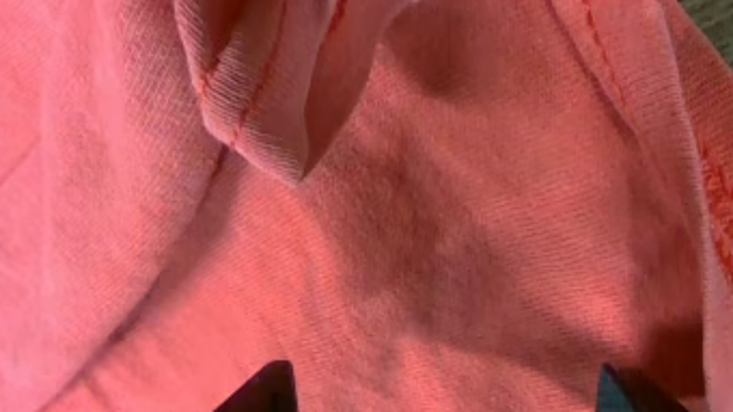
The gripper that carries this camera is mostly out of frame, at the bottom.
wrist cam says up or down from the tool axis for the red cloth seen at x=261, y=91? up
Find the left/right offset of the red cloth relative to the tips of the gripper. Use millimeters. left 27
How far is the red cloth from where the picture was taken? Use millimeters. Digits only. 96
